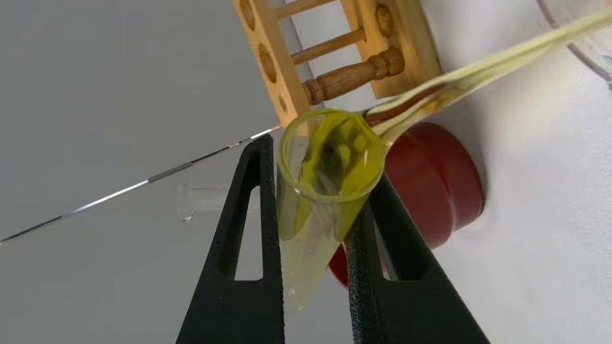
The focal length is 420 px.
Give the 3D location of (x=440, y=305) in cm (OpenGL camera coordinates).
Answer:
(2.4, -2.4, -7.8)

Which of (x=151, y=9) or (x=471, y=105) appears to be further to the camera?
(x=151, y=9)

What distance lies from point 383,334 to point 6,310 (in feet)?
1.482

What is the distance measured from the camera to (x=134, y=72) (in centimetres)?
39.7

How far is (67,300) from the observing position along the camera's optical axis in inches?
15.87

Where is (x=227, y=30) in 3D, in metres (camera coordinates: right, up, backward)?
(-0.079, 0.143, -0.418)

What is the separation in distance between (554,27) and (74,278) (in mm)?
432

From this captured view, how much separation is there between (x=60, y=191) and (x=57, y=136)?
0.053 metres

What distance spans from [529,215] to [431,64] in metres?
0.094

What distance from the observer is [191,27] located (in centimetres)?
40.8

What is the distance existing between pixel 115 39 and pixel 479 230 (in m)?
0.353

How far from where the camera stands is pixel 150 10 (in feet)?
1.296

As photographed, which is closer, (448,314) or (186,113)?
(448,314)

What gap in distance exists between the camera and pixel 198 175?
425 mm

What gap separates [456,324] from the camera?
2.94 inches

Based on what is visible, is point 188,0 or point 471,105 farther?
point 188,0

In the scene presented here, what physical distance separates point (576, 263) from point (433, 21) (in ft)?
0.456

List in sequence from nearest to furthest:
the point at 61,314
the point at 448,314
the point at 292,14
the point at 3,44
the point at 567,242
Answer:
1. the point at 448,314
2. the point at 567,242
3. the point at 292,14
4. the point at 3,44
5. the point at 61,314

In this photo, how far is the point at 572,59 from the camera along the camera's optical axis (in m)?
0.168

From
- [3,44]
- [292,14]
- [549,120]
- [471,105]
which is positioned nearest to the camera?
[549,120]

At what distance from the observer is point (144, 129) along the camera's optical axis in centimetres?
40.6

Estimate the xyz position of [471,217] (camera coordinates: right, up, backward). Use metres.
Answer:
(0.096, -0.027, -0.257)

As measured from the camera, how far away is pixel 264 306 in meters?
0.077
